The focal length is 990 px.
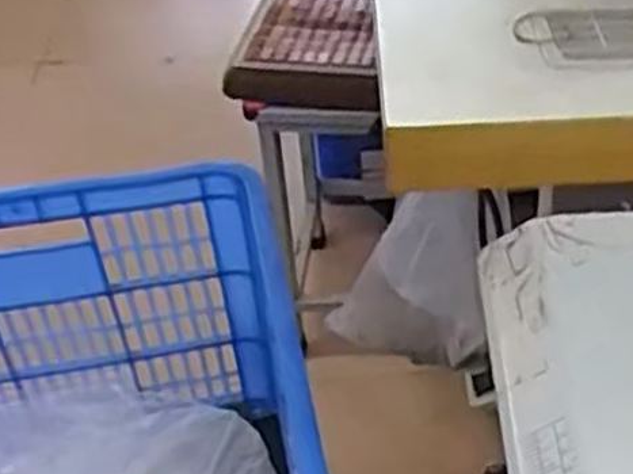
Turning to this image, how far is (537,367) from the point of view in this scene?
1.586ft

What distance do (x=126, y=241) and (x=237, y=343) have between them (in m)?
0.16

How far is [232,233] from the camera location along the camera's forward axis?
0.91 m

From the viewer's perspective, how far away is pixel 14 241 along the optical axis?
2.909 ft

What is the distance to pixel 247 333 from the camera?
99.4 centimetres

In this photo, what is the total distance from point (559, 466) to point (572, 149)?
0.22 metres

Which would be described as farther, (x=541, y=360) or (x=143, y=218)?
(x=143, y=218)

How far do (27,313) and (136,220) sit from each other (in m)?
0.14

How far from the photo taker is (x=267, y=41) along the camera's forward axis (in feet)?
4.20

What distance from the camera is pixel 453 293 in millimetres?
989

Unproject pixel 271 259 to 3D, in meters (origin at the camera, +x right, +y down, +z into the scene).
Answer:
(-0.039, 0.022, 0.956)

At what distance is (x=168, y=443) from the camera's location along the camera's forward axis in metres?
0.94

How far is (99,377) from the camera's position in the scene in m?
0.98

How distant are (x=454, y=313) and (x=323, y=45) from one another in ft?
1.37

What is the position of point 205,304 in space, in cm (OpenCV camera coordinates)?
(-10.1, 6.5, 96.7)

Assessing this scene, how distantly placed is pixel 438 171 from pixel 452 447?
31.11 inches

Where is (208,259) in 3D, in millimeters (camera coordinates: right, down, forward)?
(-94, 22, 928)

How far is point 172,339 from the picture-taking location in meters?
0.98

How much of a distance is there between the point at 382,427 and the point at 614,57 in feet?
2.69
